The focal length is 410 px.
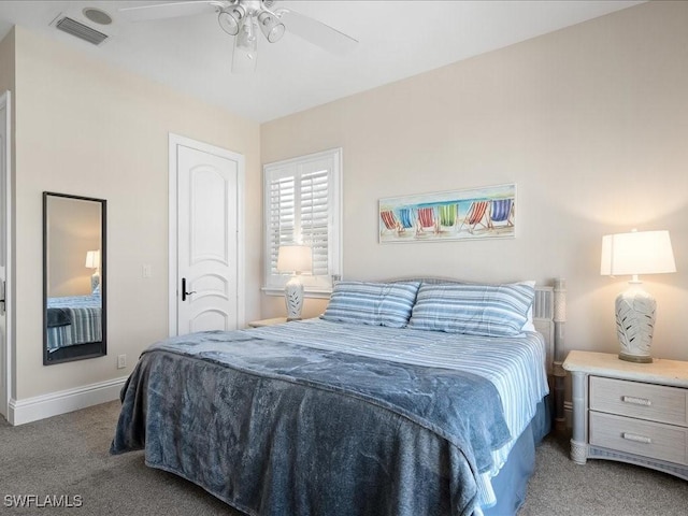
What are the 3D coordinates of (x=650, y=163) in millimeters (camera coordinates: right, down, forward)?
(1975, -605, 2621)

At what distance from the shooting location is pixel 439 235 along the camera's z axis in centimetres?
343

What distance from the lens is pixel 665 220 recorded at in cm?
256

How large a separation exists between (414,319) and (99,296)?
101 inches

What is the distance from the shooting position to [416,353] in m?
2.12

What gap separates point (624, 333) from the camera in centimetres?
242

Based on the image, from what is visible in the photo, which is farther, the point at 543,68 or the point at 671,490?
the point at 543,68

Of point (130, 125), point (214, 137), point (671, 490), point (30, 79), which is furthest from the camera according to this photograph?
point (214, 137)

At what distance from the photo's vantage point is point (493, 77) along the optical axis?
321 centimetres

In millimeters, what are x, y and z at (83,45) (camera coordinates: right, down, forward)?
(-2038, -1660, 3184)

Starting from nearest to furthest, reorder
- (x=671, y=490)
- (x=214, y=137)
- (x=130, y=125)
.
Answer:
(x=671, y=490) → (x=130, y=125) → (x=214, y=137)

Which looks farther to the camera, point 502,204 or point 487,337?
point 502,204

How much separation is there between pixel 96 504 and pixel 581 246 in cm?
322

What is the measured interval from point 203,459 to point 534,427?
1.81m

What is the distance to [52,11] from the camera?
2.75m

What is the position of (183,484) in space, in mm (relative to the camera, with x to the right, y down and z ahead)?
(-834, 1174, 2113)

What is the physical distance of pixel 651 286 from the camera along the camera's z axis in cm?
260

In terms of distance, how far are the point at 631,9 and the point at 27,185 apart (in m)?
4.34

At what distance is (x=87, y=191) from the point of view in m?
3.30

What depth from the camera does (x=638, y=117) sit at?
105 inches

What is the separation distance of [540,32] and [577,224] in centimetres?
142

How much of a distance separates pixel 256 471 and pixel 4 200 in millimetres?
2819

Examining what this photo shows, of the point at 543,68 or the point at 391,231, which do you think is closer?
the point at 543,68
